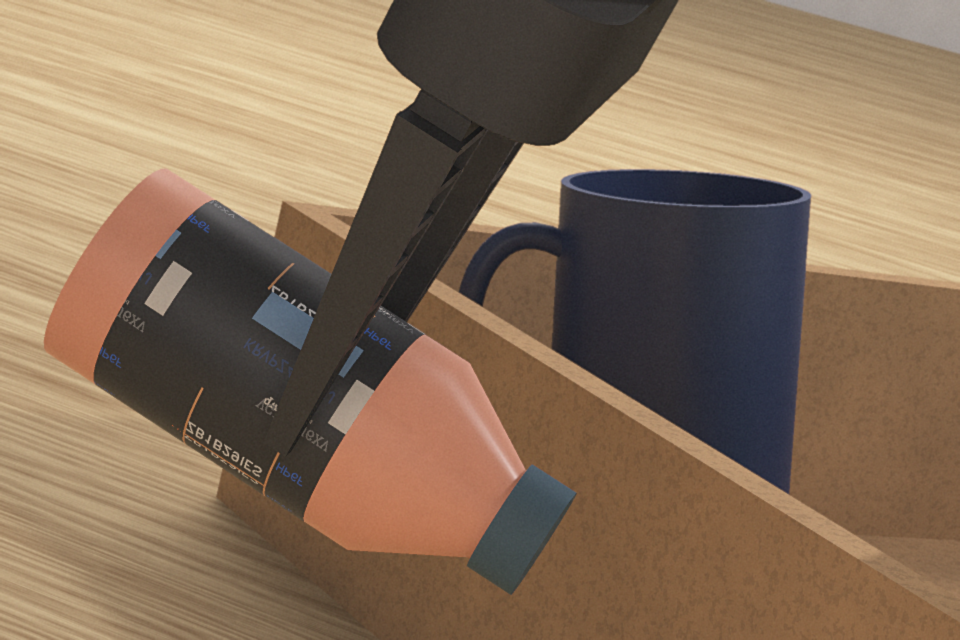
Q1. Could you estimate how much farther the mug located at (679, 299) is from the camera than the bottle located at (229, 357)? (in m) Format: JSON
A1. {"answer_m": 0.287}

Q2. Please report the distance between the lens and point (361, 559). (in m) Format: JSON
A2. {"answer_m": 0.941}

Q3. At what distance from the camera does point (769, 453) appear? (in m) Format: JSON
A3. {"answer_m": 0.955}

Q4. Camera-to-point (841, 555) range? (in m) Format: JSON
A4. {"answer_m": 0.725}

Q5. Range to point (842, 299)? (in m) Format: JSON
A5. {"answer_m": 1.148}

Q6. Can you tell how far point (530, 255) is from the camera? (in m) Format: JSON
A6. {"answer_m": 1.061}

